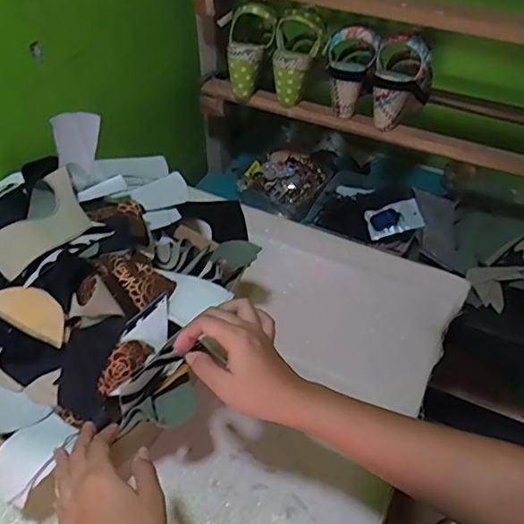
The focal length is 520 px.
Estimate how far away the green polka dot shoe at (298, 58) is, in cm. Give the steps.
Edge pixels: (311, 18), (278, 102)
True size across the view ≈ 14.8 cm
Size in the image = sqrt((311 - 278)^2 + (102 - 18)^2) = 90 px
Depth = focal length * true size / size in the image = 520 * 14.8 / 90 = 85.5 cm
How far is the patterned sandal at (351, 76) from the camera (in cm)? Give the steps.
Edge pixels: (367, 27), (333, 113)
True size across the view ≈ 14.8 cm
Size in the image = sqrt((367 - 333)^2 + (113 - 27)^2) = 92 px
Depth = focal length * true size / size in the image = 520 * 14.8 / 92 = 83.7 cm
